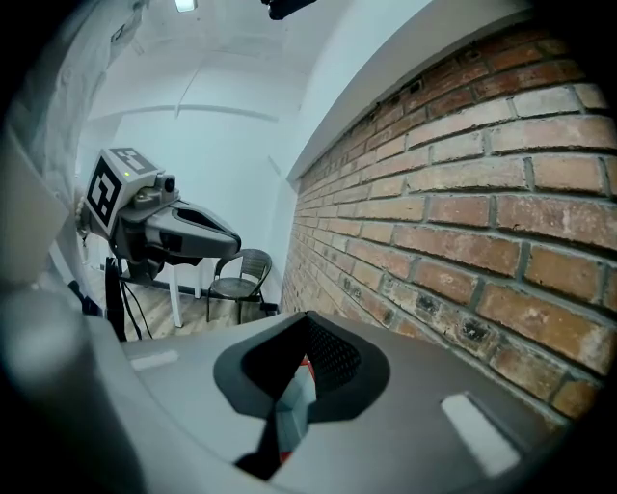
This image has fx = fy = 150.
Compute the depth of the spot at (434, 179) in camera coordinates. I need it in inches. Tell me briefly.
Depth: 8.4 in.
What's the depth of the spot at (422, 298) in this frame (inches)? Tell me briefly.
Close to 8.4 in.
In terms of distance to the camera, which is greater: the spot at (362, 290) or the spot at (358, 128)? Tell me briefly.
I think the spot at (358, 128).
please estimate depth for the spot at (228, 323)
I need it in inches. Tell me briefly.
Somewhere near 45.5 in.
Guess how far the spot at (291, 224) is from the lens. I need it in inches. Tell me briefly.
The spot at (291, 224) sits about 56.5 in away.
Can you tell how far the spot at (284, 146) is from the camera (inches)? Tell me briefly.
Maybe 52.7 in.
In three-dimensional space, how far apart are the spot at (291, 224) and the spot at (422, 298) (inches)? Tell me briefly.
Close to 51.7 in.
